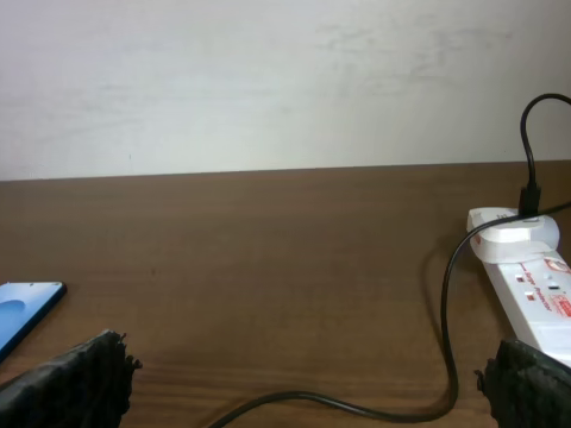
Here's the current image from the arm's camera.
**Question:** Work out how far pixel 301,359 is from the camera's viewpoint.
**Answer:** 0.300 metres.

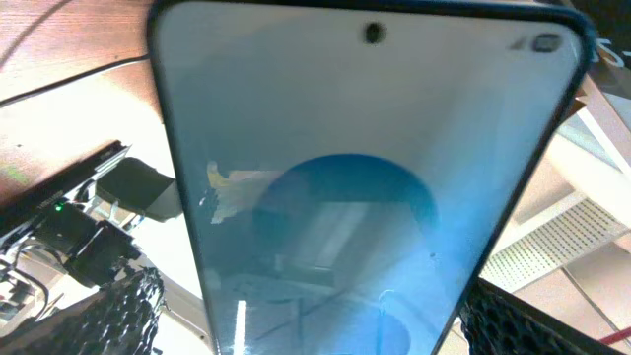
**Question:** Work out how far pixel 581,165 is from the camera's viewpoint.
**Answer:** 2.354 metres.

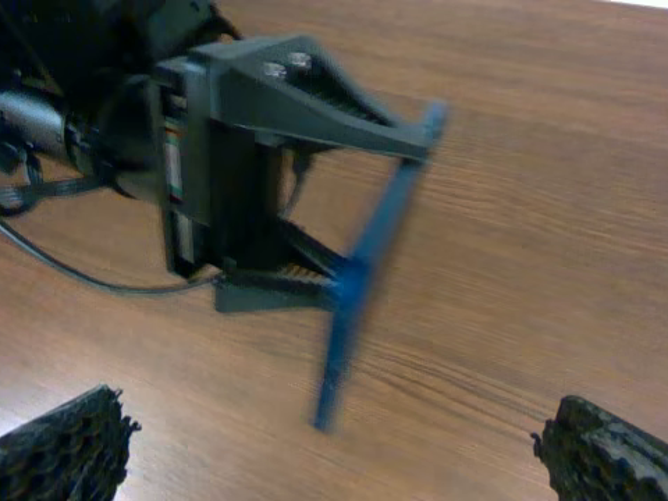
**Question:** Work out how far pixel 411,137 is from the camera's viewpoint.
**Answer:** 0.165 metres.

